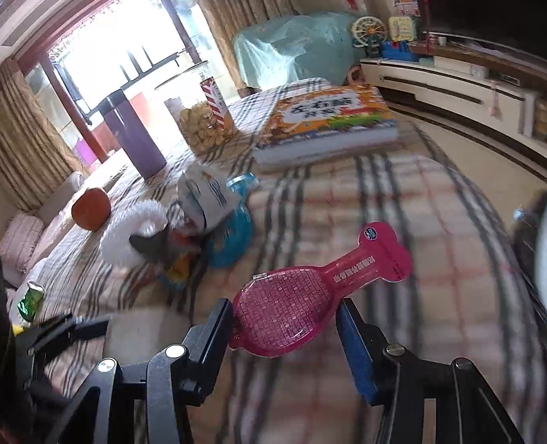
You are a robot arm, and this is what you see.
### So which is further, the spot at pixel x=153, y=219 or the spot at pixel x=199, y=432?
The more distant is the spot at pixel x=153, y=219.

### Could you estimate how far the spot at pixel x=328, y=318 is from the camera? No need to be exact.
Its depth is about 11 cm.

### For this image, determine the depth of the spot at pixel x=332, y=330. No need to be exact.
Close to 13 cm.

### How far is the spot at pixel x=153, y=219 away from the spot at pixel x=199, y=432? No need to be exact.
roughly 18 cm

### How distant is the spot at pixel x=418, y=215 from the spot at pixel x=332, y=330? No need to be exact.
Straight line: 10 cm.

